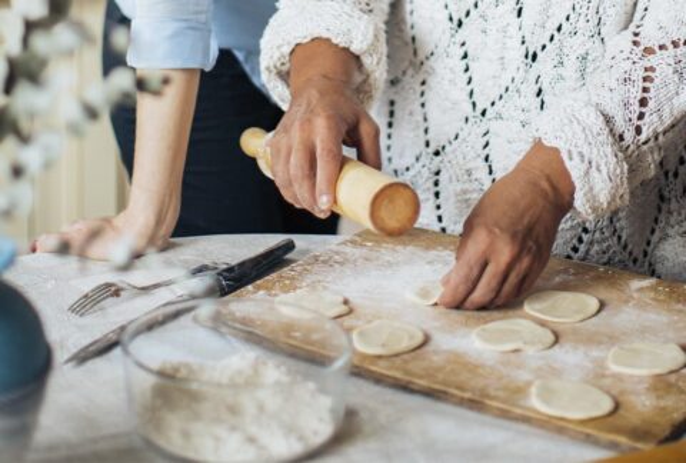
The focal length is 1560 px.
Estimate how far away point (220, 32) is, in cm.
223.2
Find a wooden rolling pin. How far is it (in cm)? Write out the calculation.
Location: (355, 190)
Opposite edges: (240, 139), (416, 219)
Span in pixels = √((416 − 240)² + (219 − 139)²) = 193 px
Actual span ≈ 19.7 cm
Depth = focal length × actual span ÷ span in pixels = 1560 × 19.7 ÷ 193 = 159.2 cm
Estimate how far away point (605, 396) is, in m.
1.445
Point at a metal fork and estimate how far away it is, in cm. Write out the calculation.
Location: (126, 286)
Opposite edges: (69, 306), (227, 265)
Span in pixels = √((227 − 69)² + (306 − 265)²) = 163 px
Actual span ≈ 17.5 cm
Depth = focal length × actual span ÷ span in pixels = 1560 × 17.5 ÷ 163 = 167.5 cm
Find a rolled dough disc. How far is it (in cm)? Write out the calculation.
Location: (570, 399)
Opposite edges: (532, 393), (613, 406)
Span in pixels = √((613 − 532)² + (406 − 393)²) = 82 px
Actual span ≈ 7.6 cm
Depth = focal length × actual span ÷ span in pixels = 1560 × 7.6 ÷ 82 = 144.6 cm
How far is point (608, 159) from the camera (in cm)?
168.1
